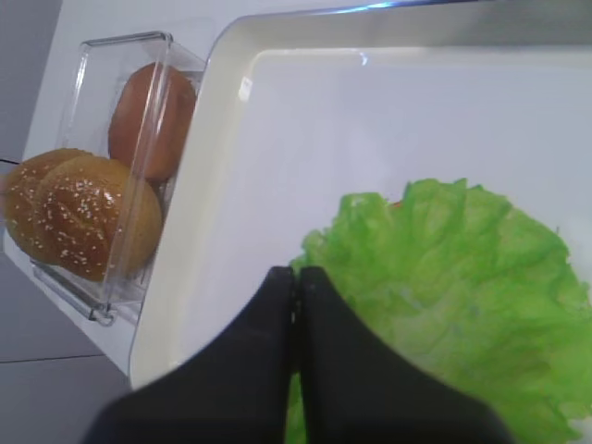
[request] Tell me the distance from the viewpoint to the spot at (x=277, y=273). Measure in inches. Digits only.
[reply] 4.4
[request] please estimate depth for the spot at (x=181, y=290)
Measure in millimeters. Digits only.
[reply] 313
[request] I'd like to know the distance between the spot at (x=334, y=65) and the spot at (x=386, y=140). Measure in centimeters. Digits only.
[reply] 6.2
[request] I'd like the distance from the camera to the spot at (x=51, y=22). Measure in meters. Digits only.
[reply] 0.568
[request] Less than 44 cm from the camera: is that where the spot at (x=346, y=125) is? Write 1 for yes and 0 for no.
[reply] 1
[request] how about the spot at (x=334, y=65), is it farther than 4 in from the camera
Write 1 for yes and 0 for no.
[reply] 1
